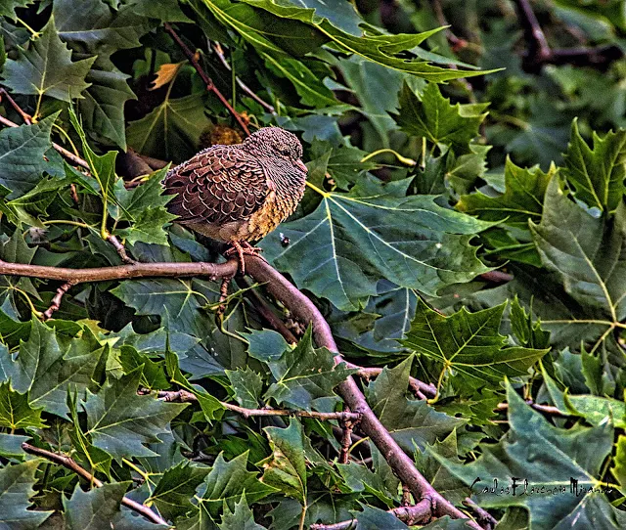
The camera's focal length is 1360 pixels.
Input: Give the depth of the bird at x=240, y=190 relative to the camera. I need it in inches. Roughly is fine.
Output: 52 inches.
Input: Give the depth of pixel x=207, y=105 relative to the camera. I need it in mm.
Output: 1396 millimeters.
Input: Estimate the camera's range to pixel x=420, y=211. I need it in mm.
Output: 1298 millimeters.
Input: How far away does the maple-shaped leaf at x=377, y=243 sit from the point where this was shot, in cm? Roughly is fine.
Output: 128 centimeters.
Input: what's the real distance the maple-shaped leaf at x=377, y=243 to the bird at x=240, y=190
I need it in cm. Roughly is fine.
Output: 15 centimeters.
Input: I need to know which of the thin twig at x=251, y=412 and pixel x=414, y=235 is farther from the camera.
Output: Pixel x=414, y=235.
